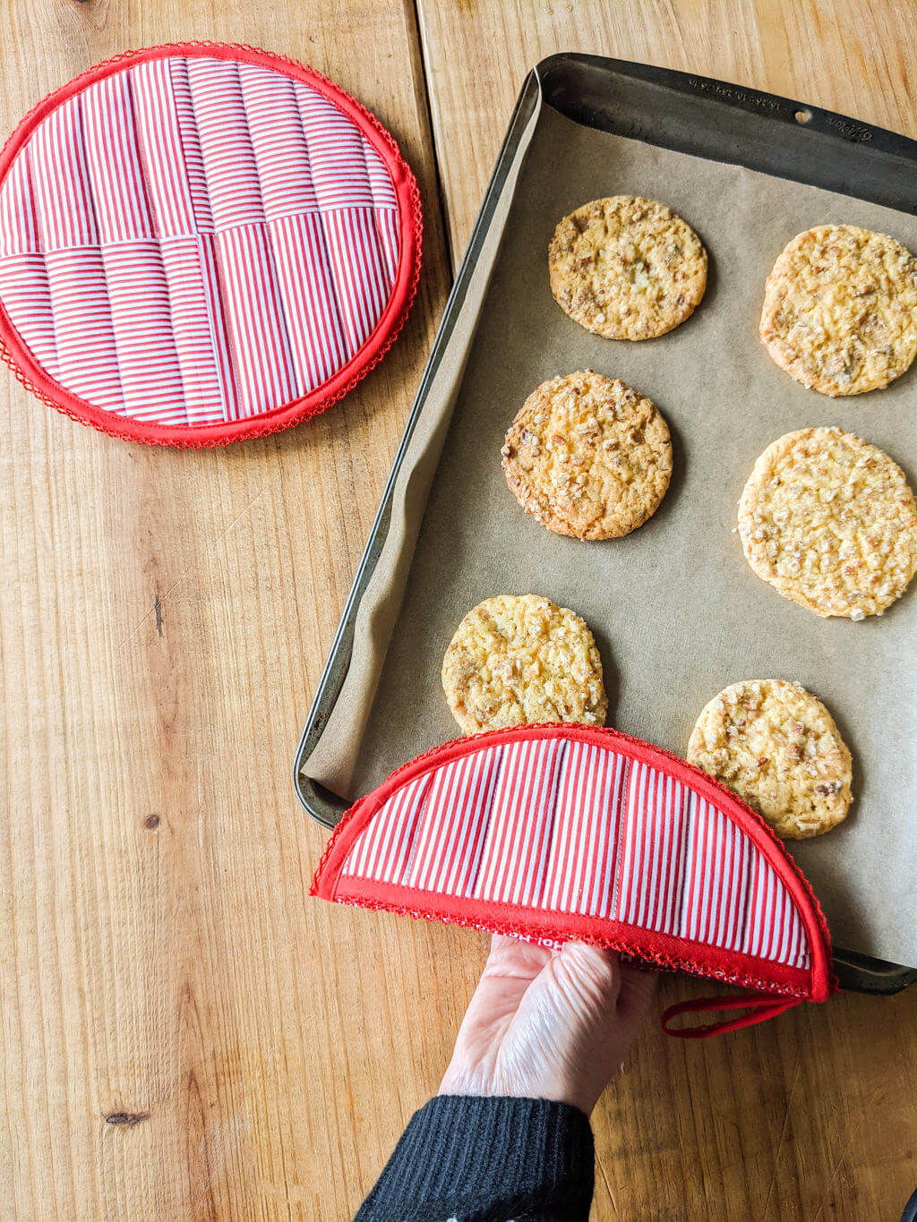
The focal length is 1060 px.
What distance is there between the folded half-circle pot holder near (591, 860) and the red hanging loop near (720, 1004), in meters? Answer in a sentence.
The direct distance between the folded half-circle pot holder near (591, 860) and the red hanging loop near (720, 1004) works out to 0.083 meters.
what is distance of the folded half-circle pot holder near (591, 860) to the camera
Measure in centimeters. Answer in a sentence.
Along the camera's viewing axis, the folded half-circle pot holder near (591, 860) is 40.7 centimeters out.
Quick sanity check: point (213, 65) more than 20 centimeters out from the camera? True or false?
True.
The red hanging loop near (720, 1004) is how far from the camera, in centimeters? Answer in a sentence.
The red hanging loop near (720, 1004) sits 42.4 centimeters from the camera.
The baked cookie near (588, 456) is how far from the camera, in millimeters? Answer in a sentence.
The baked cookie near (588, 456) lies at roughly 468 millimeters from the camera.
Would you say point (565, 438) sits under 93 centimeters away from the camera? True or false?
True.
